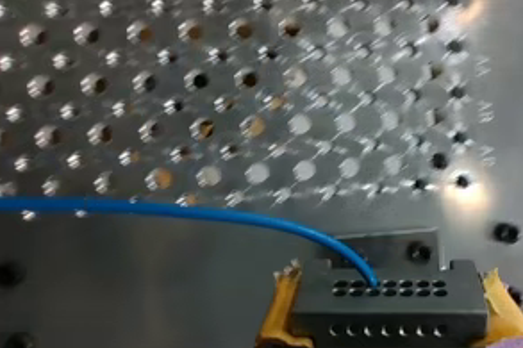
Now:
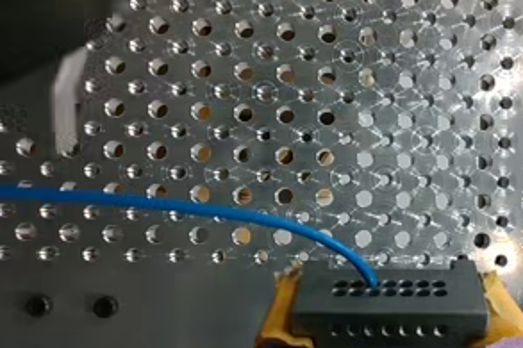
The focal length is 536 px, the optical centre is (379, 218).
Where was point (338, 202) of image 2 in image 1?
[269, 131]
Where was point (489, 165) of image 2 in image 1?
[440, 74]
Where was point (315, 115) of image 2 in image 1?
[230, 29]
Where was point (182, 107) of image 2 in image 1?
[69, 33]
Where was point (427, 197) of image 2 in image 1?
[372, 117]
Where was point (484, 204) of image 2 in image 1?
[438, 120]
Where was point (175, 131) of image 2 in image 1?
[65, 62]
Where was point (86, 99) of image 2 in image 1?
out of view
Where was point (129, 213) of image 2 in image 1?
[22, 165]
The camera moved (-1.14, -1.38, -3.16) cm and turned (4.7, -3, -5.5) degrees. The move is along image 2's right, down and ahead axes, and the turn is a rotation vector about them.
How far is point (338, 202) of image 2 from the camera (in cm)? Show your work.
Match in image 1: (269, 131)
Lens distortion: small
Corrected for the turn = (269, 131) rotated by (-4.7, 3, 5.5) degrees = (305, 168)
Shift in y = 168 - 202 = -34 px
Pixels from centre = 168 - 218 = -50 px
Depth = (focal length * move down - pixels from centre * move ahead) / shift = (536 * (-1.38) - (-50) * (-3.16)) / (-34) = (-739.68 - 158) / (-34) = -897.68 / (-34) = 26.4 cm
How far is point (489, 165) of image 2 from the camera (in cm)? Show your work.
Match in image 1: (440, 74)
Lens distortion: small
Corrected for the turn = (440, 74) rotated by (-4.7, 3, 5.5) degrees = (479, 127)
Shift in y = 127 - 165 = -38 px
Pixels from centre = 127 - 218 = -91 px
Depth = (focal length * move down - pixels from centre * move ahead) / shift = (536 * (-1.38) - (-91) * (-3.16)) / (-38) = (-739.68 - 287.56) / (-38) = -1027.24 / (-38) = 27.0 cm
